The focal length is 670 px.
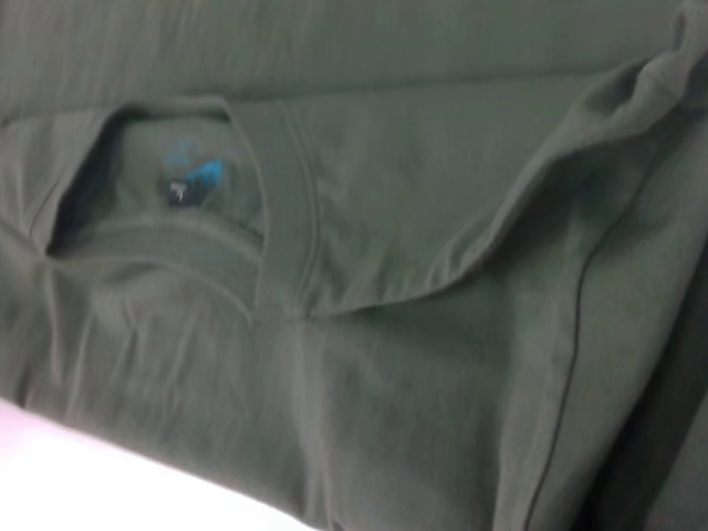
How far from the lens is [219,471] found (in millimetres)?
297

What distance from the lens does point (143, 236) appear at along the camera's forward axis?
13.67 inches

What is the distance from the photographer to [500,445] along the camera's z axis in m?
0.23

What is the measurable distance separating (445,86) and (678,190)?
95 millimetres

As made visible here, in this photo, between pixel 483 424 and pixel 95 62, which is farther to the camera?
pixel 95 62

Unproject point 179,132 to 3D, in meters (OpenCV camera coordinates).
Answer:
(-0.093, -0.070, 0.348)

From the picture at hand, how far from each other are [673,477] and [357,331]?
0.12m

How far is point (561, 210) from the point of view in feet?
0.74

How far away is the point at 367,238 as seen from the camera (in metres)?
0.27

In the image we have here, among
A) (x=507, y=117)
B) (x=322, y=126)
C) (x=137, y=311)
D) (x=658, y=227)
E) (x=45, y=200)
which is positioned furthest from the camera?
(x=45, y=200)

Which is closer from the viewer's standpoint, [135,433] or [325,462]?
[325,462]

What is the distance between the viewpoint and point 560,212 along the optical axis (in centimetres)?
22.7

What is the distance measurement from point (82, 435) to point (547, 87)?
289 mm

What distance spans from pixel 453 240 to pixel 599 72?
0.07 m

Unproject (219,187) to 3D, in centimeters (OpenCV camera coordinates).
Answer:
(-6.8, -3.9, 32.6)

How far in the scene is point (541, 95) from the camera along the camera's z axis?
236 millimetres

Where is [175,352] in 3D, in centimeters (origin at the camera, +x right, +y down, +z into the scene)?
(-8.9, 4.1, 32.4)

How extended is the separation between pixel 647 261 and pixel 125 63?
1.003 feet

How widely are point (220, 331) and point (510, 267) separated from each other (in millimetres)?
142

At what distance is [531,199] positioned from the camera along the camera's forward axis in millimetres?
232

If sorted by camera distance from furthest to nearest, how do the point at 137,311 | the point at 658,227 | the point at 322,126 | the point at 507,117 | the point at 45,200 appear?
the point at 45,200 → the point at 137,311 → the point at 322,126 → the point at 507,117 → the point at 658,227

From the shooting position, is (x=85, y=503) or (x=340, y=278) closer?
(x=340, y=278)

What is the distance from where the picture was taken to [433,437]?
0.779 ft
